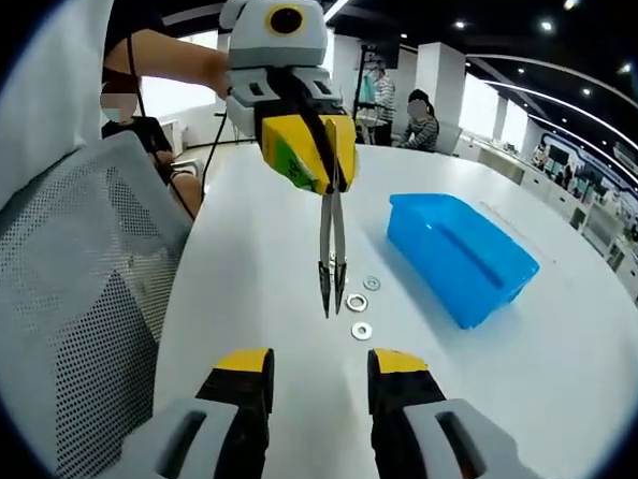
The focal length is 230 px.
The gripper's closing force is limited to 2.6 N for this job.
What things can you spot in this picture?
I can see tweezers held by a gripper, metal washers, a blue plastic bin, a white table, a grey mesh chair and some people in the background.

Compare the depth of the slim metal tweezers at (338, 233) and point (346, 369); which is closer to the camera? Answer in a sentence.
The slim metal tweezers at (338, 233) are closest.

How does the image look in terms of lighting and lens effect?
Brightly lit, with fisheye distortion and dark corners.

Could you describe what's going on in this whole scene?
A gripper is holding a pair of tweezers, points down, over a white table where a few metal washers lie near a blue bin. Two black and yellow gripper fingers reach in from the bottom edge. Behind the table, several people are in a bright open room with white counters and a dark ceiling.

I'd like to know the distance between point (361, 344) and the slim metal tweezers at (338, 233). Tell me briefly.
Roughly 92 mm in a straight line.

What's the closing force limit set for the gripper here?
2.6 N

